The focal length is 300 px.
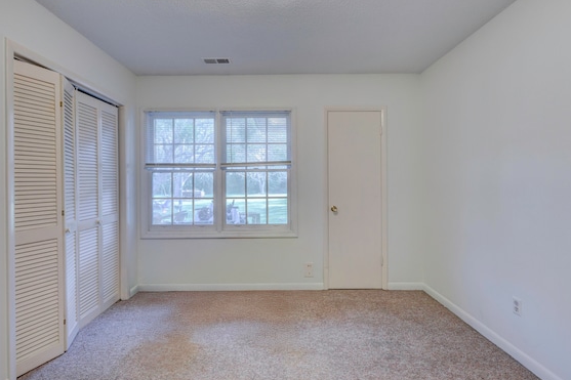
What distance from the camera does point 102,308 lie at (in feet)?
9.26

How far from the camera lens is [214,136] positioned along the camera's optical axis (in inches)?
134

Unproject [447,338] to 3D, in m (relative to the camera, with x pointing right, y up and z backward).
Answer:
(1.27, -1.17, -2.35)

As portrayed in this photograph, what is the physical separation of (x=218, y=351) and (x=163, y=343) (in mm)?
468

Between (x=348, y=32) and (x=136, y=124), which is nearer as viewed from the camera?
(x=348, y=32)

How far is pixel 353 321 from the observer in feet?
8.72

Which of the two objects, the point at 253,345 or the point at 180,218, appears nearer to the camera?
the point at 253,345

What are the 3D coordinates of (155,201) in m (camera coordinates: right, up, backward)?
(-1.50, -0.13, -3.42)

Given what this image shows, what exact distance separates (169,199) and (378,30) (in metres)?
2.69

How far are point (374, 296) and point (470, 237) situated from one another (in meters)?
1.15

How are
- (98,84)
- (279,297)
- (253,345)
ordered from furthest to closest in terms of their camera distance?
(279,297) > (98,84) > (253,345)

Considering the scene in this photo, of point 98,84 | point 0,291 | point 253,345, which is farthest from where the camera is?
point 98,84

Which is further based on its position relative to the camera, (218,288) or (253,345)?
(218,288)

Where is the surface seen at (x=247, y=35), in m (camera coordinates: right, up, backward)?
(-0.31, 1.27, -2.47)

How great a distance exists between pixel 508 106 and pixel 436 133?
3.17 feet

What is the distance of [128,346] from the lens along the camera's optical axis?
224 cm

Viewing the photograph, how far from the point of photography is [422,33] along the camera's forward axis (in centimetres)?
248

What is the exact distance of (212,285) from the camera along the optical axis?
3393 millimetres

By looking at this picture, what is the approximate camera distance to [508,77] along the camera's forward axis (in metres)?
2.13

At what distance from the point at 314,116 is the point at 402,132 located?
102cm

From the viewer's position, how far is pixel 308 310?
286 centimetres

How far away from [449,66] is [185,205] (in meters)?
3.07

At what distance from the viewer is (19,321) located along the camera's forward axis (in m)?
1.86
